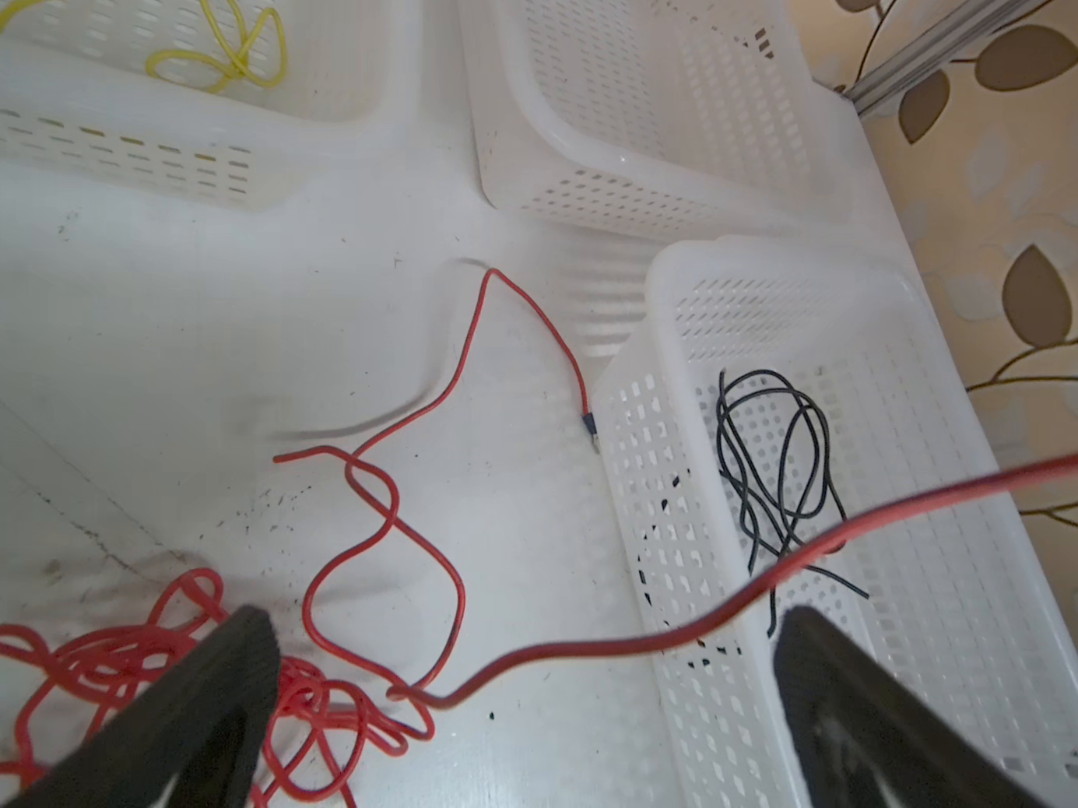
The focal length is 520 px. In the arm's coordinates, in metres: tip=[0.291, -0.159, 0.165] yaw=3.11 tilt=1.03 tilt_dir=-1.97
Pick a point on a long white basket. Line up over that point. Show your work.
Long white basket: pixel (756, 303)
Going straight down, the gripper lands at: (329, 630)
Offset right in the image ~ 0.198 m
Offset up in the image ~ 0.157 m
Image right, in the arm's axes = (cos(yaw), sin(yaw)) = (cos(3.11), sin(3.11)) = (-1.000, 0.032)
Image up, in the arm's axes = (-sin(yaw), cos(yaw)) = (-0.032, -1.000)
Move = offset right * image right + offset up * image up = 0.198 * (-1.000, 0.032) + 0.157 * (-0.032, -1.000) = (-0.203, -0.151) m
New position = tip + move = (0.291, -0.159) + (-0.203, -0.151) = (0.088, -0.310) m
Length of the move = sqrt((-0.203)**2 + (-0.151)**2) = 0.253 m
Already lined up (within 0.02 m)? 0.253 >= 0.02, so no
